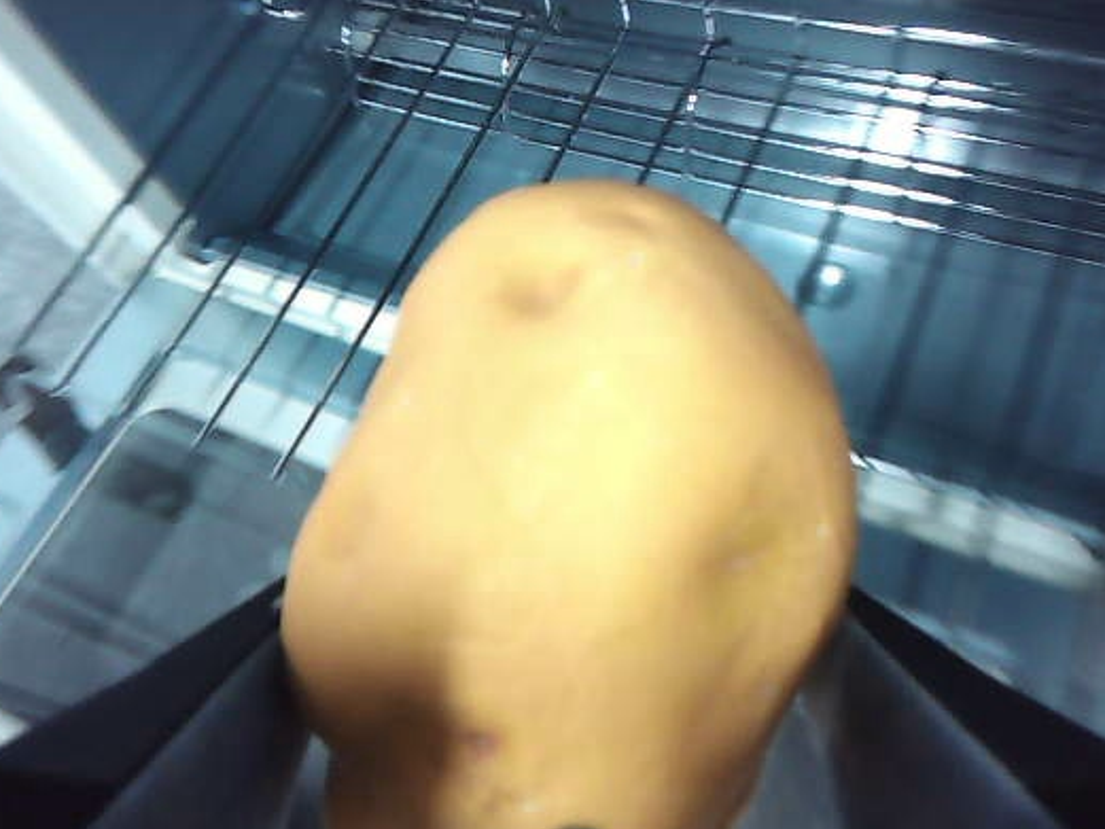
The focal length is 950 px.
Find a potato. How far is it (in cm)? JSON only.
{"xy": [571, 562], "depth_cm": 8.1}
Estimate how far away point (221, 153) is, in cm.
28.8
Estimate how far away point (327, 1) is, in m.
0.305
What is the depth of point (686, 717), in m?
0.084
